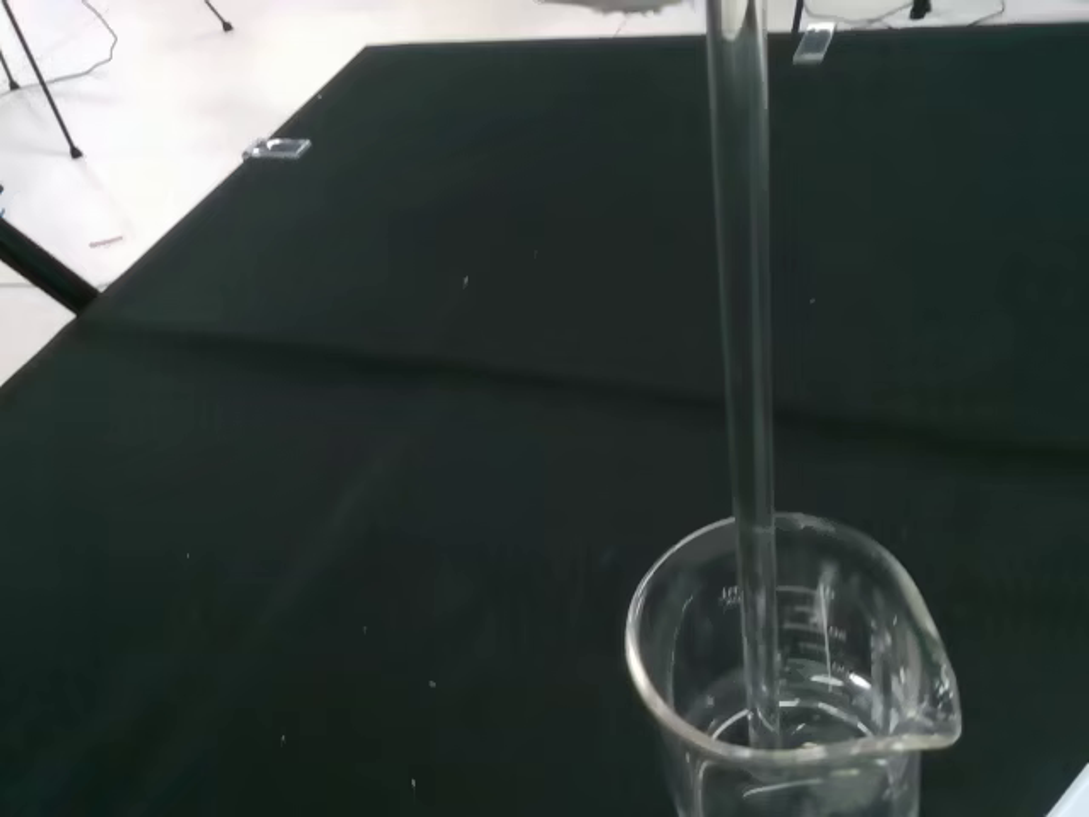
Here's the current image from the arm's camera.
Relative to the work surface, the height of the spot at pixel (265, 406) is 0 millimetres.
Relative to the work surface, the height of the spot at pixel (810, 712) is 24 millimetres.
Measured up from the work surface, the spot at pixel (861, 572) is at 88 millimetres.
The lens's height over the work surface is 300 millimetres.
